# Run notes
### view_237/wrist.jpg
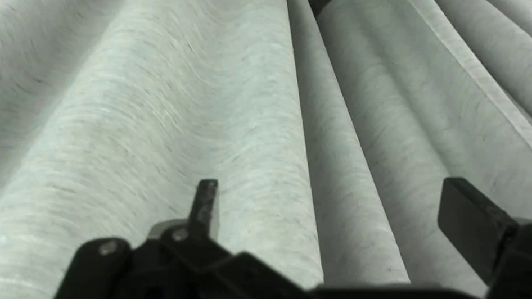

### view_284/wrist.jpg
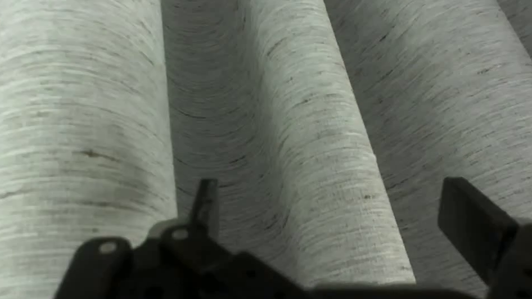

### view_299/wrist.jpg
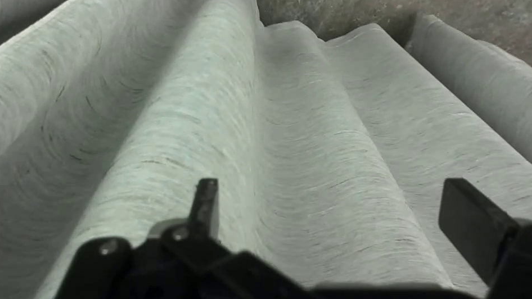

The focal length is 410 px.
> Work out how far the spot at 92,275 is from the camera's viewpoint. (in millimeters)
96 millimeters
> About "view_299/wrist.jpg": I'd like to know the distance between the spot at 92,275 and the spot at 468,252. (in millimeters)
119 millimeters
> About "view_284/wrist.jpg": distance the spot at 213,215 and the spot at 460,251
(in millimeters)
88 millimeters
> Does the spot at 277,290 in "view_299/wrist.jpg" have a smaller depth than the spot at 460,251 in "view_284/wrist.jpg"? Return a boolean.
true
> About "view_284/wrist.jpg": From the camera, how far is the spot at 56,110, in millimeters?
174 millimeters
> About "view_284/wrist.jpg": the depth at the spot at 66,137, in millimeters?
172 millimeters
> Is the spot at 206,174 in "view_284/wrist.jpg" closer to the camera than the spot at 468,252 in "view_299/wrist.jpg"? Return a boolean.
false
